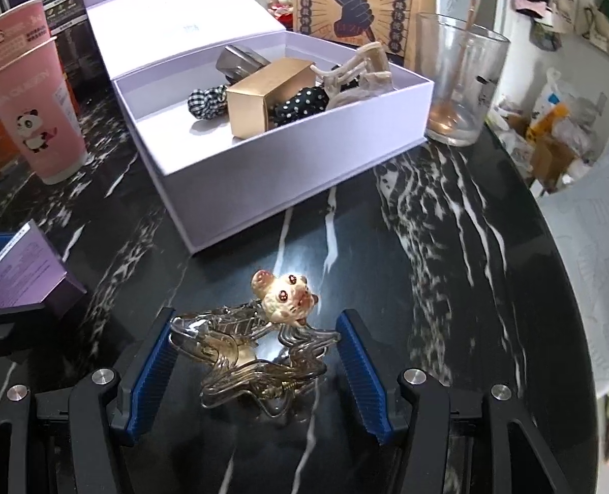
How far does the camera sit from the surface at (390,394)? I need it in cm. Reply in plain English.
The distance from the camera to the surface at (390,394) is 7.5 cm.
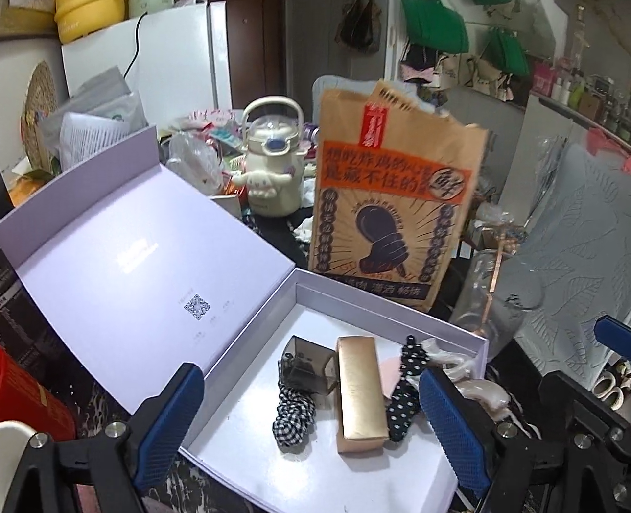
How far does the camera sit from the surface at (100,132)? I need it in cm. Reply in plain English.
The distance from the camera to the surface at (100,132) is 34.1 cm.
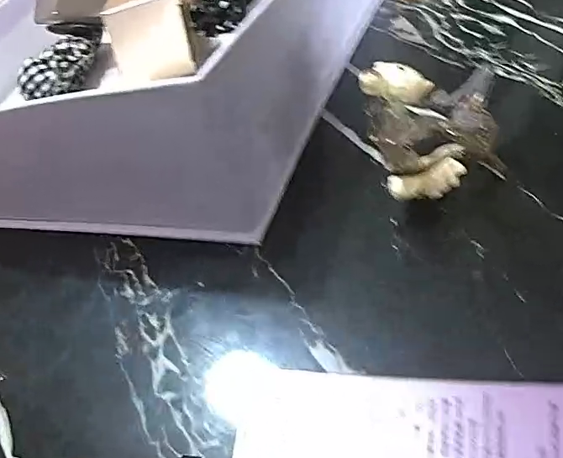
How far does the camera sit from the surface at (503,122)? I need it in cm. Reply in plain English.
The distance from the camera to the surface at (503,122) is 17.7 cm.
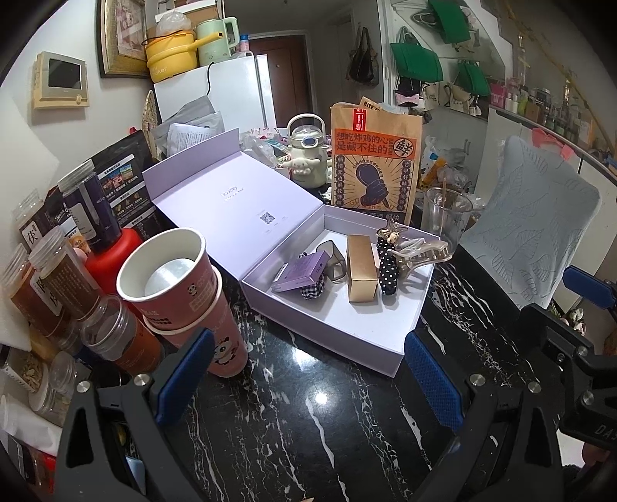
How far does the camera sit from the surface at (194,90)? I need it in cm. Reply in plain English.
The distance from the camera to the surface at (194,90) is 71.1 cm.
